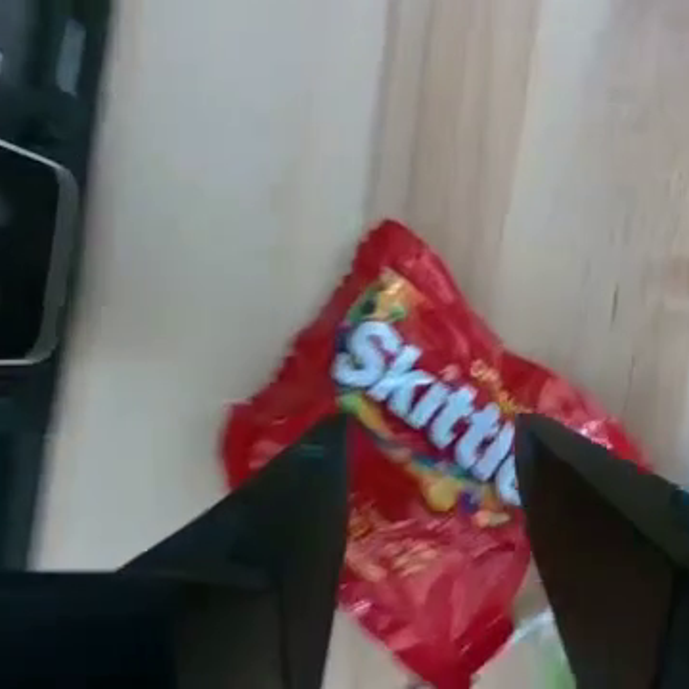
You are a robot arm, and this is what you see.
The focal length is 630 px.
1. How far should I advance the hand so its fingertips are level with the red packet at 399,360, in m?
0.020 m from the fingertips.
